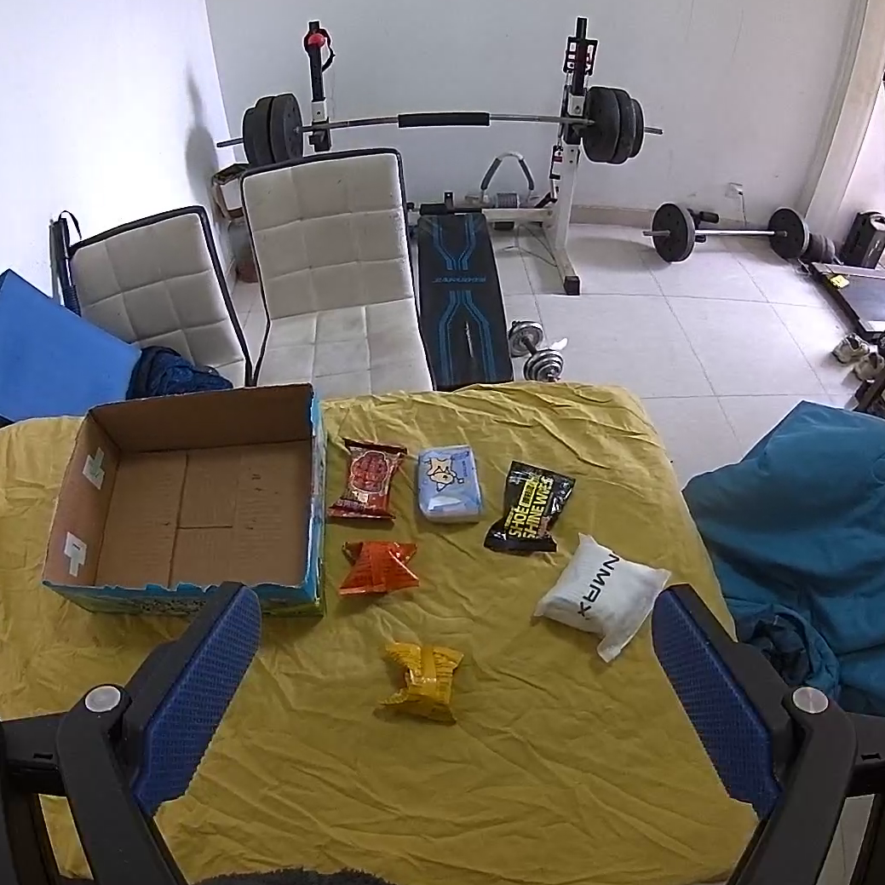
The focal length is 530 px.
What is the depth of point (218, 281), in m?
1.041
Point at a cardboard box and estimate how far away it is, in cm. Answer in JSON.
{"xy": [181, 494], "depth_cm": 60.8}
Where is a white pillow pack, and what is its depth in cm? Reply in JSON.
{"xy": [602, 594], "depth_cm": 48.9}
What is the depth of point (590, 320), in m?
1.881
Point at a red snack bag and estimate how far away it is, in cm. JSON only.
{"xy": [365, 497], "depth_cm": 59.9}
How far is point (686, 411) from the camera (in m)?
1.620
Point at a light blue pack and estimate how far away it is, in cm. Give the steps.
Position in the image: (446, 470)
Opposite edges: (417, 488), (478, 481)
Apparent size = √((478 - 417)² + (488 - 481)²) = 61 px
Real size ≈ 7.0 cm
Distance = focal length · real size / apparent size = 530 · 7.0 / 61 = 60.8 cm
